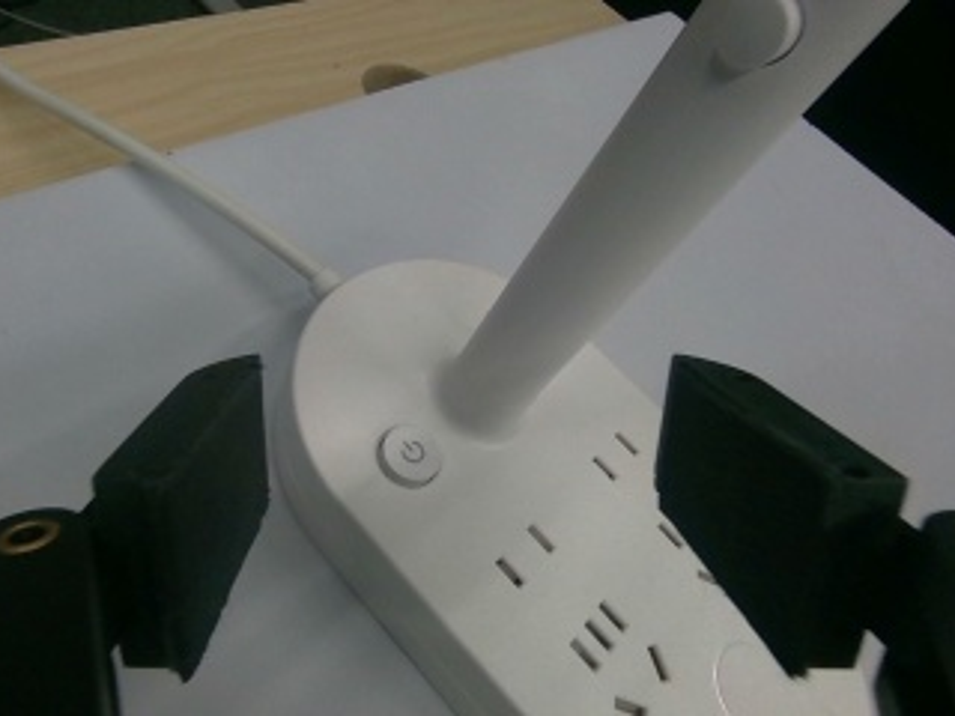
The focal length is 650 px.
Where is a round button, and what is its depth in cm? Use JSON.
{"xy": [407, 446], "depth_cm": 15.9}
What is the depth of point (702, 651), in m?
0.156
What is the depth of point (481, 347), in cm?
15.2
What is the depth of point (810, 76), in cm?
8.7
